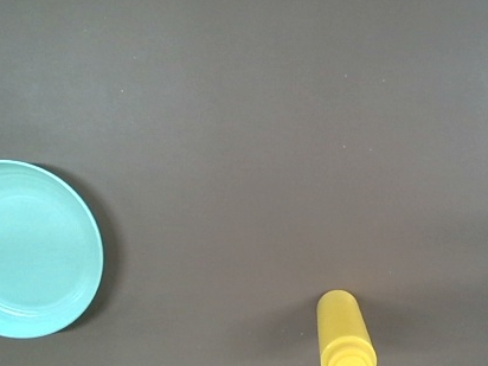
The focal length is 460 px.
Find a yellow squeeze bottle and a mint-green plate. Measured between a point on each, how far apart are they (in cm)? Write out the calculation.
Yellow squeeze bottle: pixel (348, 354), depth ≈ 38.3 cm
Mint-green plate: pixel (11, 242), depth ≈ 50.9 cm
Gap across the image ≈ 37.6 cm
Depth gap = 50.9 - 38.3 = 12.6 cm
Total distance = √(gap across the image² + depth gap²) = √(37.6² + 12.6²) = 39.7 cm
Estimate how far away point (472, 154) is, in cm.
49.1
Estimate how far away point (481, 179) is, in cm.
49.6
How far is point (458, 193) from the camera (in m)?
0.498
